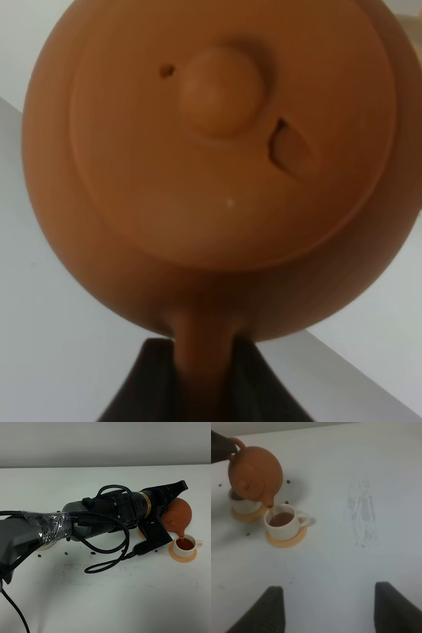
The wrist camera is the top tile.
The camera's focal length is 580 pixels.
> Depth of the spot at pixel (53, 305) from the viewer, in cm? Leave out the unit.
57.1
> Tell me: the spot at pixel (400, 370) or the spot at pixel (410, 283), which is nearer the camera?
spot at pixel (410, 283)
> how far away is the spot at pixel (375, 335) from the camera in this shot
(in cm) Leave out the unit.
43.6
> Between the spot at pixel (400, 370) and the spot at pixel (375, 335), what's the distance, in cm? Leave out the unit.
3.6
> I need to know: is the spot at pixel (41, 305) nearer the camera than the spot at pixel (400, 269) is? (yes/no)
No
